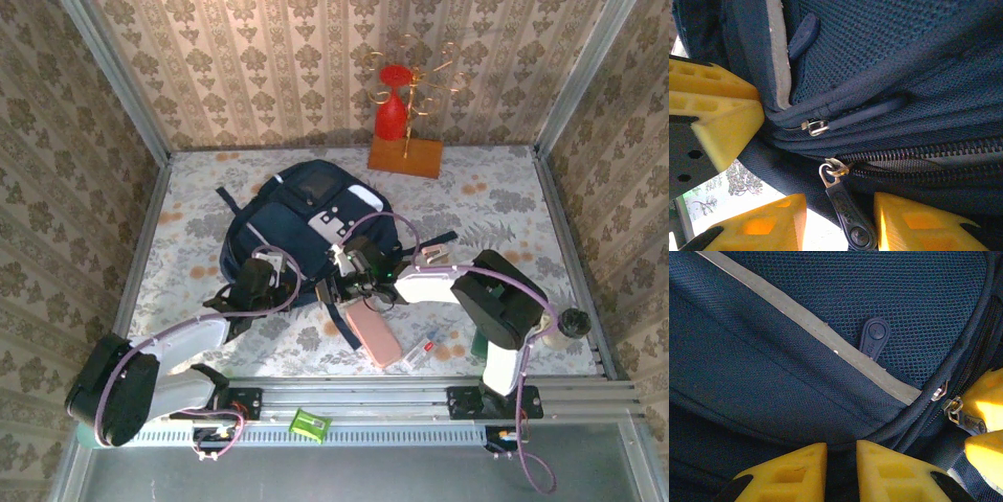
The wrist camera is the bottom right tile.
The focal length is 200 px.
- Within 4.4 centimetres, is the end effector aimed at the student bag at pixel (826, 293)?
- no
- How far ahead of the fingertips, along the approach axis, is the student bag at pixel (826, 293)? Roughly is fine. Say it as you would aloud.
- three centimetres
